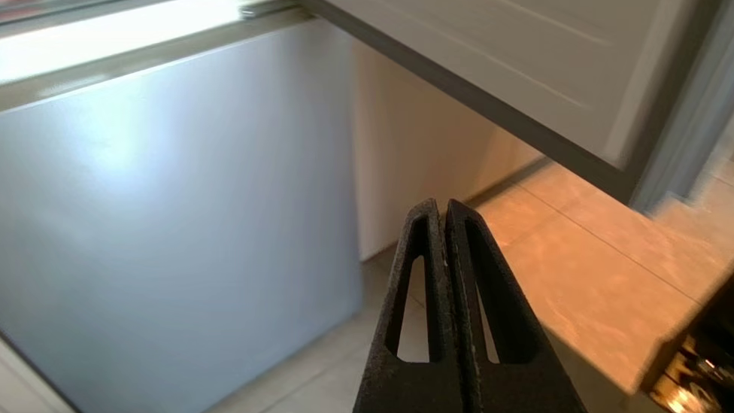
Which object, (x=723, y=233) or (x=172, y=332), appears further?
(x=723, y=233)

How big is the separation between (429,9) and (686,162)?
0.306 meters

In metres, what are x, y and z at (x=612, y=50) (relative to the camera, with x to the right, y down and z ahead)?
(0.207, -0.131, 0.403)

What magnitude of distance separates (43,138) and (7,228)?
0.422 feet

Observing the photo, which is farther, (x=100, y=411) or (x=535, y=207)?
(x=535, y=207)

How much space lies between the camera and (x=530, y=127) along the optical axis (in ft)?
1.648

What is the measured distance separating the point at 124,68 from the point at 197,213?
24.2 cm

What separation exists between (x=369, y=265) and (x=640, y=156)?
99.6 cm

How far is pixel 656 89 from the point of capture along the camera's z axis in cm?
38.6

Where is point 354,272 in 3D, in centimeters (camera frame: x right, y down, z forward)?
(-2.8, 15.6, 115.3)

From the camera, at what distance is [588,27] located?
0.411m

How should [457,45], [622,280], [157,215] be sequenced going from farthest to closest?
1. [622,280]
2. [157,215]
3. [457,45]

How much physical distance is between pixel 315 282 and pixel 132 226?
0.430 metres

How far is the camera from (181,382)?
990 millimetres

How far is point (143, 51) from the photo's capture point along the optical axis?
676 millimetres

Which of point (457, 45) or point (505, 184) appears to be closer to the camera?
point (457, 45)

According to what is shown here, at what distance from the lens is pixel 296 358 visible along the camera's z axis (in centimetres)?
118.7

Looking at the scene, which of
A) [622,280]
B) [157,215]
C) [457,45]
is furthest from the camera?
[622,280]

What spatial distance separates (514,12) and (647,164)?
18.6 centimetres

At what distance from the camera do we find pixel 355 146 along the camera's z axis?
3.378 feet

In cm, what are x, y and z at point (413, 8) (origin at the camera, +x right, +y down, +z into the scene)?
(5.3, -22.3, 56.0)

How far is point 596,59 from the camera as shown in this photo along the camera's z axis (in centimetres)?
41.7

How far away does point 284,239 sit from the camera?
95.0 centimetres
